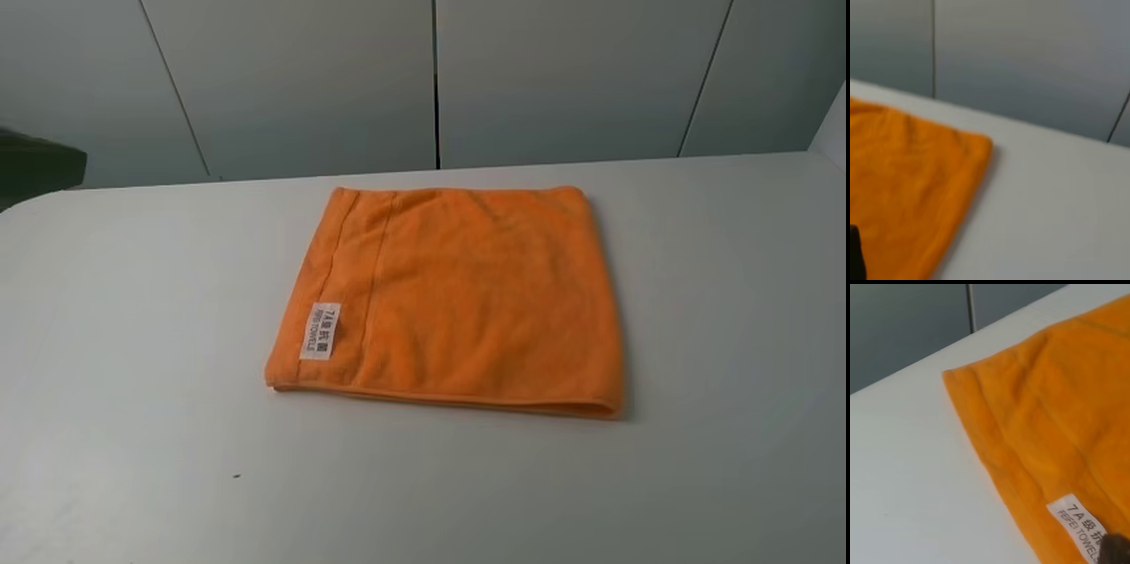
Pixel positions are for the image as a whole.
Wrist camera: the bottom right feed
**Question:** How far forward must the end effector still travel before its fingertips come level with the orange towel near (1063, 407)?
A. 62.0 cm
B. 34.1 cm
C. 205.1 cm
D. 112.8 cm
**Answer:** B. 34.1 cm

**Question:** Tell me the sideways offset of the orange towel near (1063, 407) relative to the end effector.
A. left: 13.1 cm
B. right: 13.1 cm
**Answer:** B. right: 13.1 cm

